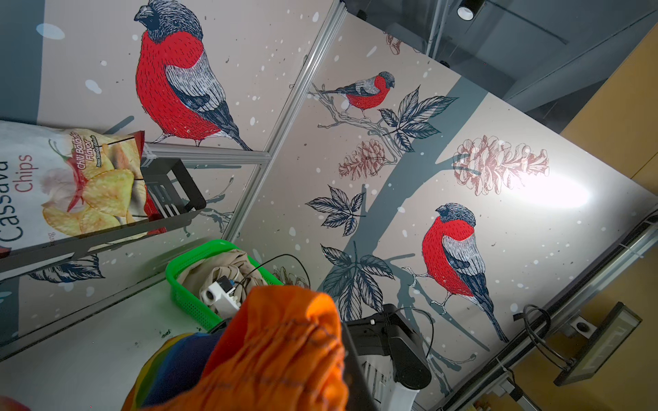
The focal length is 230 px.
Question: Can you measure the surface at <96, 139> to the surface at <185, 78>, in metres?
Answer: The vector from the surface at <96, 139> to the surface at <185, 78> has a length of 0.229 metres.

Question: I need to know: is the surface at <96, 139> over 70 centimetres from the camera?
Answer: No.

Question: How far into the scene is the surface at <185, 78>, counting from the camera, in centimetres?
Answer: Along the camera's viewing axis, the surface at <185, 78> is 48.2 centimetres out.

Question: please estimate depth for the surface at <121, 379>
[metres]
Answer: The surface at <121, 379> sits 0.489 metres from the camera.

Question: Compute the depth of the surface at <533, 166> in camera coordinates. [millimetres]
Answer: The z-distance from the camera to the surface at <533, 166> is 641 millimetres.

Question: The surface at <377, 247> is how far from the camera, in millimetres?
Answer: In camera coordinates, the surface at <377, 247> has a depth of 812 millimetres.

